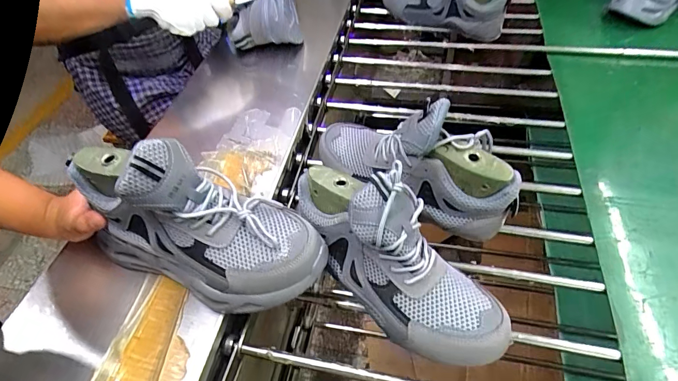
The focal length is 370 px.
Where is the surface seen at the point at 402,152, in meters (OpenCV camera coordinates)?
(0.075, -0.045, 0.444)

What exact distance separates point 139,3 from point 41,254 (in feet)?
4.052

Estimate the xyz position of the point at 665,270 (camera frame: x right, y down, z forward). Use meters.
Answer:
(0.374, 0.092, 0.428)

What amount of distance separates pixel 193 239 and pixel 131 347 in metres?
0.133

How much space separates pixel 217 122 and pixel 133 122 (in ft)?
0.663

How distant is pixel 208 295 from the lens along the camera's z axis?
1.264ft

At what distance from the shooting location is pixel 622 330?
38.9cm

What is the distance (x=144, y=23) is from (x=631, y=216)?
96.2 cm

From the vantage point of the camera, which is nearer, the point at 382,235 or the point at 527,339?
the point at 382,235

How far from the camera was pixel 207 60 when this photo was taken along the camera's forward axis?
0.961 meters

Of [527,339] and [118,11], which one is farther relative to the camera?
[118,11]

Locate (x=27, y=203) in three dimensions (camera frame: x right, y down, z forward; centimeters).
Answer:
(-35.3, 1.4, 42.2)

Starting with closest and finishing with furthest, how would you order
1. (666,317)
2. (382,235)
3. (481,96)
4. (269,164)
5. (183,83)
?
(382,235), (666,317), (269,164), (481,96), (183,83)

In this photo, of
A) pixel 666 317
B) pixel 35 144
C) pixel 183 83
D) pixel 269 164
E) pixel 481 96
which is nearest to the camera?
pixel 666 317

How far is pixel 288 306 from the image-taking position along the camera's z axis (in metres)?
0.722

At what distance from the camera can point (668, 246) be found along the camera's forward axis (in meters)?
0.447

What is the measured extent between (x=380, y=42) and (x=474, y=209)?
0.533 m

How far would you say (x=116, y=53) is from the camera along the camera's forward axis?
0.838 metres

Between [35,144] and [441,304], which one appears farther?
[35,144]

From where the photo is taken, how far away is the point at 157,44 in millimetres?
854

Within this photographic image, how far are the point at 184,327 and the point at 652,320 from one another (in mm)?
490

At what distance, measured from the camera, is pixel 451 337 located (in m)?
0.344

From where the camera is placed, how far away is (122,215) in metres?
0.372
